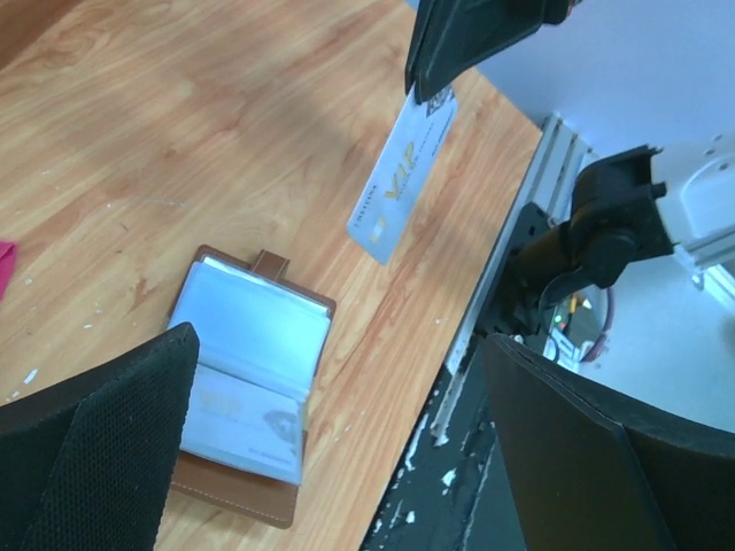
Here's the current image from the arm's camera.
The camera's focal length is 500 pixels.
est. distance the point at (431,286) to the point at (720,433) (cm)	35.0
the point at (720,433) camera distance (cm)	8.1
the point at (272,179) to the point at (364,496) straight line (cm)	24.1
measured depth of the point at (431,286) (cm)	43.1
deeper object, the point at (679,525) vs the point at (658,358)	point at (658,358)
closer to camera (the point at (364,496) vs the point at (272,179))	point at (364,496)
